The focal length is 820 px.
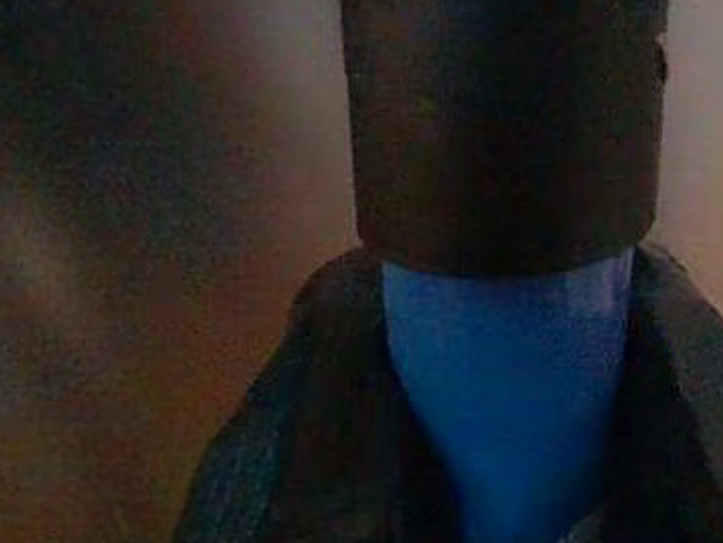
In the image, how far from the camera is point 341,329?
7.2 centimetres

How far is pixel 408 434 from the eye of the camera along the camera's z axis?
0.070 meters

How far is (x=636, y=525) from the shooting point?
0.221ft

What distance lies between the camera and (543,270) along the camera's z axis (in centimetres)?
6.1

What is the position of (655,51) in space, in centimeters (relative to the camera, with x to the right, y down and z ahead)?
(2.2, -1.7, 5.9)

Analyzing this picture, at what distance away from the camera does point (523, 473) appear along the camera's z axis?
2.71 inches

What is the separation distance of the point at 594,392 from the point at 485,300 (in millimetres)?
14

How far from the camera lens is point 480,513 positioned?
0.071 m

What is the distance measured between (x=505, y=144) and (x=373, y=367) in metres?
0.023

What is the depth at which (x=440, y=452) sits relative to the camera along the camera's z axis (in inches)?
2.76

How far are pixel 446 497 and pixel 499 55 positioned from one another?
1.51 inches

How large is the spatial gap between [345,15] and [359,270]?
25 mm

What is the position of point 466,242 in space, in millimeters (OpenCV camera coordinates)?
(8, -2, 60)

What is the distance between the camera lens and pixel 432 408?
0.069 metres

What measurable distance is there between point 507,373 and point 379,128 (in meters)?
0.022

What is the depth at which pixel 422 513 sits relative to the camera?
0.072 meters

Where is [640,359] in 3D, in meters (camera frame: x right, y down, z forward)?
(0.024, 0.008, 0.070)

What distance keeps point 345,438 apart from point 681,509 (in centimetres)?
2.6
